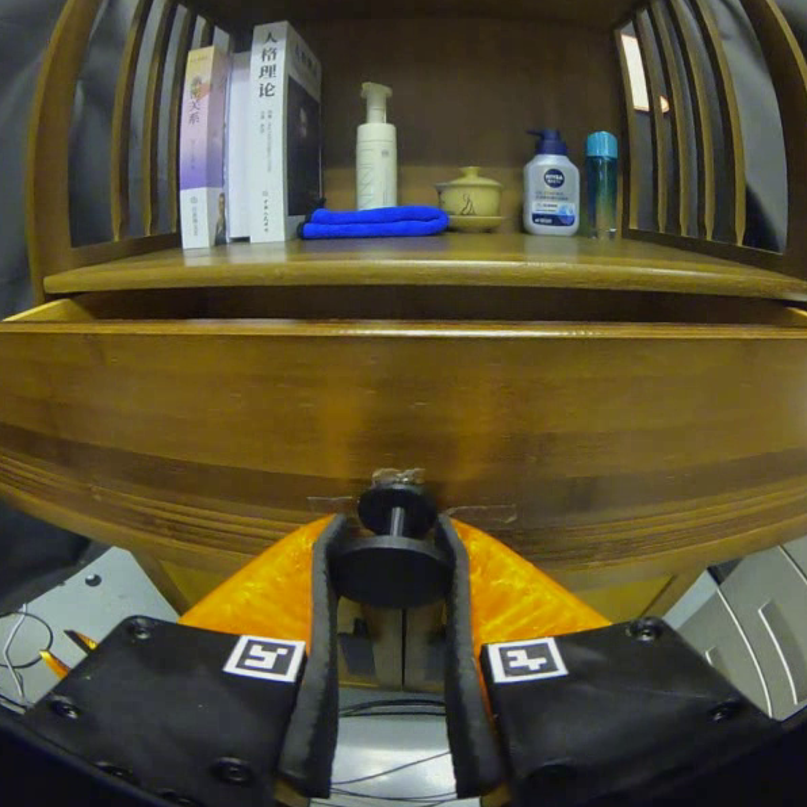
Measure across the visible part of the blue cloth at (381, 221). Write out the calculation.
Real size ≈ 13.3 cm
Edges: (304, 224), (447, 219)
Apparent size = √((447 − 304)² + (224 − 219)²) = 143 px
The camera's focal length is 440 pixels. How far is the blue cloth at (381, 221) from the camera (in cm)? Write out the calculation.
Depth = focal length × real size ÷ apparent size = 440 × 13.3 ÷ 143 = 40.9 cm
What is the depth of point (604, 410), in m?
0.130
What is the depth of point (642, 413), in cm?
12.9
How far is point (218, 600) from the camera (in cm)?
8.5
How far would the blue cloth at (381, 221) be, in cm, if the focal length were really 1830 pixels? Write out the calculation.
Depth = focal length × real size ÷ apparent size = 1830 × 13.3 ÷ 143 = 170.2 cm
